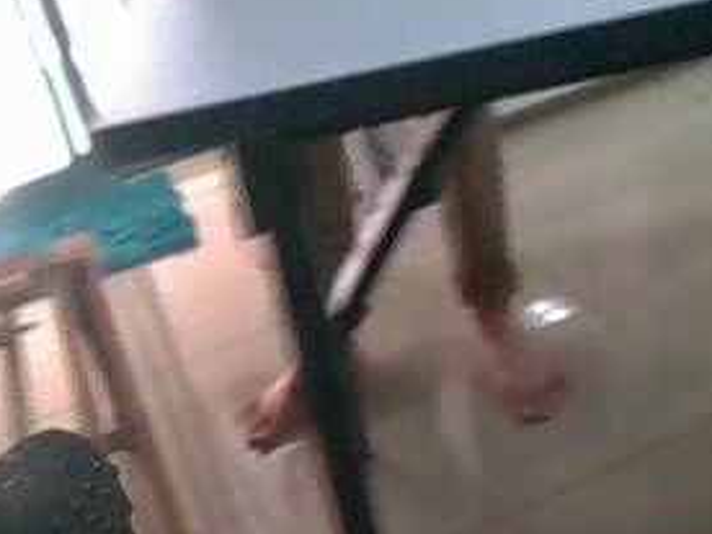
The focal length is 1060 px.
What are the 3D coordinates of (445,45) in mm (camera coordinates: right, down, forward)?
(32, -80, 394)

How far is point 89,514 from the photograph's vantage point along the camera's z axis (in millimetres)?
91

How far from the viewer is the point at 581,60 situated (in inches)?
15.56

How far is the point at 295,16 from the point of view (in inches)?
18.03

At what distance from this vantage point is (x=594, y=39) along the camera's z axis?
0.390 metres

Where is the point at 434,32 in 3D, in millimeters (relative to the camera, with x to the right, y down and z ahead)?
(29, -87, 408)

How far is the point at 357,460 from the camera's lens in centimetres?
54.4

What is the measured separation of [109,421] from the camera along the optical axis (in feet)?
2.245

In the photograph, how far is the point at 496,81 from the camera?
0.396 metres

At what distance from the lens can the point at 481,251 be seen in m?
1.241

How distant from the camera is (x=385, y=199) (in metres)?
0.592

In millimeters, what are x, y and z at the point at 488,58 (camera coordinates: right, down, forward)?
(47, -74, 389)
